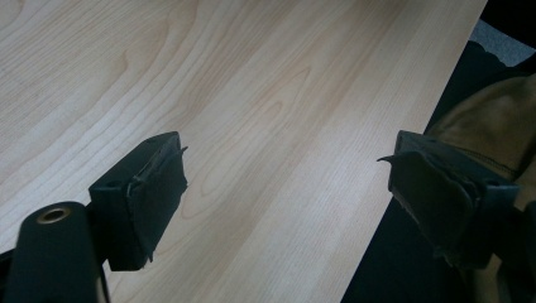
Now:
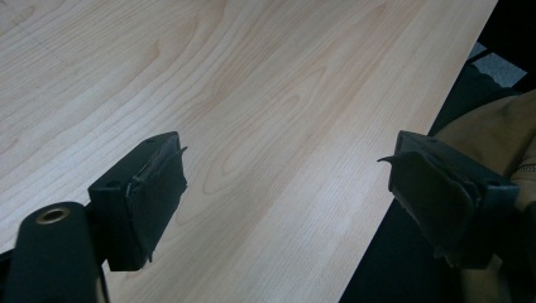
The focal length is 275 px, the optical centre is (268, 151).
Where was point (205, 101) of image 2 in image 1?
[180, 116]
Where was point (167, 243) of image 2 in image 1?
[146, 274]
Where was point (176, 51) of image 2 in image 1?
[146, 61]
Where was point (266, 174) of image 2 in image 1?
[248, 192]
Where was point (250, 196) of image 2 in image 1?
[233, 217]
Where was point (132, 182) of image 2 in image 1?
on the gripper
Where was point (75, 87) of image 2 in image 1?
[37, 111]
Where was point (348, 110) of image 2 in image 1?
[336, 113]
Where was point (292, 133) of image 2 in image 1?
[276, 144]
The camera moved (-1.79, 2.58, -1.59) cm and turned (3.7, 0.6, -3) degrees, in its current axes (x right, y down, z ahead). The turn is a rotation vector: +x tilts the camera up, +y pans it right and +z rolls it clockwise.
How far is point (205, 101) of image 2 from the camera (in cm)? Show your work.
Match in image 1: (180, 116)
Lens distortion: small
Corrected for the turn = (180, 116) rotated by (-3.7, -0.6, 3) degrees = (179, 129)
Parallax in y = 129 − 101 = 28 px
Pixels from centre = 129 − 151 = -22 px
Depth = (focal length × move down − pixels from centre × move ahead) ÷ parallax = (275 × 2.58 − (-22) × (-1.59)) ÷ 28 = (709.5 − 34.98) ÷ 28 = 674.52 ÷ 28 = 24.1 cm
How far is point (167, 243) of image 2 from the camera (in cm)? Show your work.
Match in image 1: (146, 274)
Lens distortion: small
Corrected for the turn = (146, 274) rotated by (-3.7, -0.6, 3) degrees = (132, 290)
Parallax in y = 290 − 243 = 47 px
Pixels from centre = 290 − 151 = 139 px
Depth = (focal length × move down − pixels from centre × move ahead) ÷ parallax = (275 × 2.58 − 139 × (-1.59)) ÷ 47 = (709.5 − (-221.01)) ÷ 47 = 930.51 ÷ 47 = 19.8 cm
